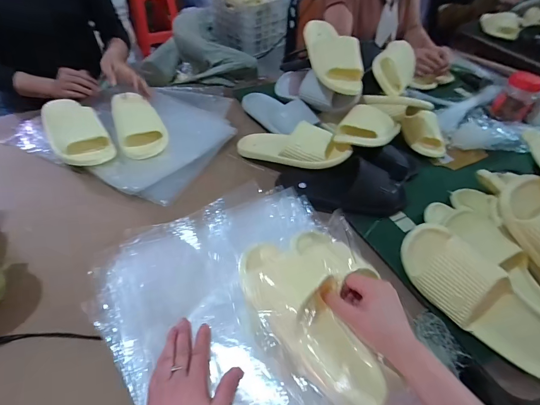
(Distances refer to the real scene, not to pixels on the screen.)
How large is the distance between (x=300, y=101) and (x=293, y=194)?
12.89 inches

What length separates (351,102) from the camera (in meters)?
0.763

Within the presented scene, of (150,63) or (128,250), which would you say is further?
(150,63)

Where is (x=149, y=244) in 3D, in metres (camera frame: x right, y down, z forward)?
(-0.182, 0.064, 0.481)

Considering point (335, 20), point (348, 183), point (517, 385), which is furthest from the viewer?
point (335, 20)

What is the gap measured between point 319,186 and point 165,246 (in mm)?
367

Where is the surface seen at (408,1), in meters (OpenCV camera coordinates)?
(0.543, -0.792, 1.241)

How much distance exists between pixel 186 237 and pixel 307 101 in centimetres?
49.7

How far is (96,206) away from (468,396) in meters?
0.668

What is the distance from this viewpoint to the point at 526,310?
0.453 metres

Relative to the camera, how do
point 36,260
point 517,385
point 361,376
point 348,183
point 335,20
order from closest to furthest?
point 361,376, point 517,385, point 36,260, point 348,183, point 335,20

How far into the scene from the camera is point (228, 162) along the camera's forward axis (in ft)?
2.509

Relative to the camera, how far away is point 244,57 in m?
0.996

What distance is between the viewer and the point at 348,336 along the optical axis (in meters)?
0.405

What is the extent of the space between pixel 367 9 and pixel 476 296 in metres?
1.079

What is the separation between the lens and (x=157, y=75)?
4.282 ft

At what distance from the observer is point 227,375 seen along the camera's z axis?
412 millimetres

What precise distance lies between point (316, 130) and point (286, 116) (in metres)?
0.137

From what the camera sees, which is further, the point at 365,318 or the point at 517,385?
the point at 517,385

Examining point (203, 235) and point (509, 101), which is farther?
point (509, 101)

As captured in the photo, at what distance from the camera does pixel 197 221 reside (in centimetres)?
53.8

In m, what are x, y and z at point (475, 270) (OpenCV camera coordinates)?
(0.297, 0.098, 0.454)

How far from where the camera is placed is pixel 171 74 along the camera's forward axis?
1.294 metres
